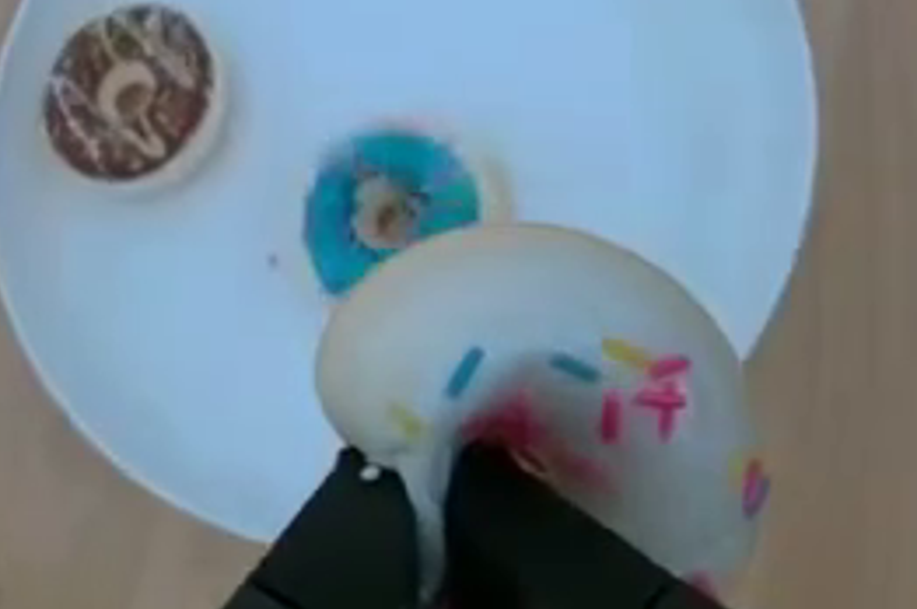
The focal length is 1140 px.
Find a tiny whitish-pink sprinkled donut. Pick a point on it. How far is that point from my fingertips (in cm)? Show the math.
Where the fingertips would meet: pixel (408, 471), depth ≈ 11.0 cm
Tiny whitish-pink sprinkled donut: pixel (558, 411), depth ≈ 10.1 cm
Forward = object depth - fingertip depth = 10.1 - 11.0 = -0.9 cm
Right of the fingertips ≈ 1.3 cm
Down from the fingertips ≈ -0.7 cm
Total distance = √(forward² + right² + down²) = √((-0.9)² + 1.3² + (-0.7)²) = 1.7 cm
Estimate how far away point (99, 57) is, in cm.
29.3
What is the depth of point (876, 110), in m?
0.268
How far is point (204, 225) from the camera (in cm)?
27.9
